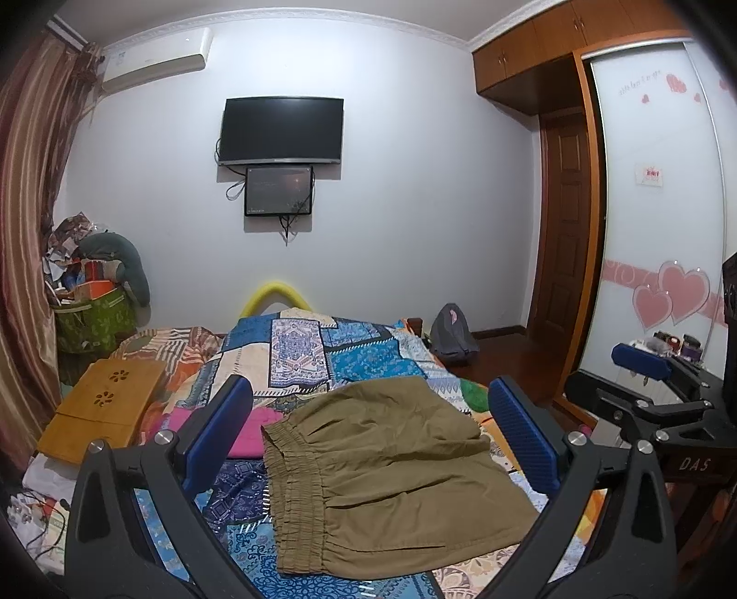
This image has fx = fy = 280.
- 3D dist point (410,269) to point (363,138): 0.94 metres
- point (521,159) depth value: 1.98 metres
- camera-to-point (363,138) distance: 1.60 metres
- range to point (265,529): 0.26 metres
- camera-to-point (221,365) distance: 0.75 metres
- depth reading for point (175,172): 1.32 metres
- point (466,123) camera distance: 1.76 metres
